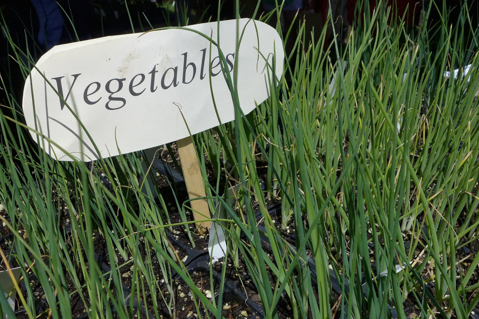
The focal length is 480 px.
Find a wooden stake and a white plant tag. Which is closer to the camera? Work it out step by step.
Wooden stake: pixel (193, 181), depth ≈ 42.9 cm
White plant tag: pixel (147, 87), depth ≈ 36.7 cm
Depths: 36.7 < 42.9
Closer to the camera: white plant tag
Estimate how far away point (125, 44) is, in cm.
34.9
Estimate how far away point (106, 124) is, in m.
0.363
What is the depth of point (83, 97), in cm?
34.8
